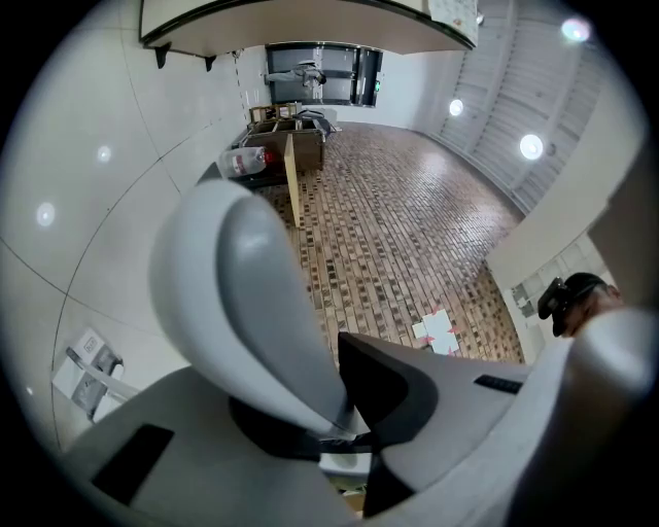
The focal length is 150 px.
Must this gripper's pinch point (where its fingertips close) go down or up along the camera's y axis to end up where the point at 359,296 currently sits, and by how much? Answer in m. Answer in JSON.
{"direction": "down", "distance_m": 0.180}

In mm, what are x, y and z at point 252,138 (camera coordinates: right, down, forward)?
(-864, -1348, 1347)

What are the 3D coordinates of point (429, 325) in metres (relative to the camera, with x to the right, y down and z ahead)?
(0.634, 0.422, 0.859)

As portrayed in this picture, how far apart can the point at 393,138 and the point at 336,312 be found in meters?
4.296

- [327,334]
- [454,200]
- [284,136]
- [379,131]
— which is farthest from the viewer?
[379,131]

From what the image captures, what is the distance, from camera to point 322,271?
3.452 feet

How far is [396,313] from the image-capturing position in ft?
2.978

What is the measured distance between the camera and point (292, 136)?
136.1 cm

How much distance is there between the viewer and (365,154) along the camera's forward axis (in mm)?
2238

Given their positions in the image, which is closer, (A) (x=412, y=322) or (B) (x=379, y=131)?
(A) (x=412, y=322)

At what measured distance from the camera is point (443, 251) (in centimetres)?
119.4

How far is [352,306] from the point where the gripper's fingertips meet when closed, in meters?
0.859

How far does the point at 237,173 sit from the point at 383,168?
1.875 m

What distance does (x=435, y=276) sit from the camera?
3.475ft

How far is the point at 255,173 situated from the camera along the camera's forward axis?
1331 mm

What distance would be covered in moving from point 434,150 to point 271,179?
13.621 feet

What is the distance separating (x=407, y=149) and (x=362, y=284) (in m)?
3.297

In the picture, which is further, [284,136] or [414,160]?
[414,160]

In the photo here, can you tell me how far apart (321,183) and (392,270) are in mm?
1231

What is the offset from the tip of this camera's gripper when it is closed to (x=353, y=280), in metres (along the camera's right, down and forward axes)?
(0.142, 0.081, 0.915)

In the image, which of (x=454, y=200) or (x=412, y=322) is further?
(x=454, y=200)

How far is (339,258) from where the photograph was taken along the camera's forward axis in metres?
1.113

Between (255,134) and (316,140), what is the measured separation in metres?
0.752

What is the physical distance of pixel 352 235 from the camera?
1.241 metres

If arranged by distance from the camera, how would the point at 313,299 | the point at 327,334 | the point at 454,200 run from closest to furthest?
the point at 327,334 → the point at 313,299 → the point at 454,200

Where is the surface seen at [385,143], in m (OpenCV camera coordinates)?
(1.157, -2.491, 2.756)

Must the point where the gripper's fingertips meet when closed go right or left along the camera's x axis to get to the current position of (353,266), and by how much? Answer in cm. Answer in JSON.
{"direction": "right", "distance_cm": 15.0}
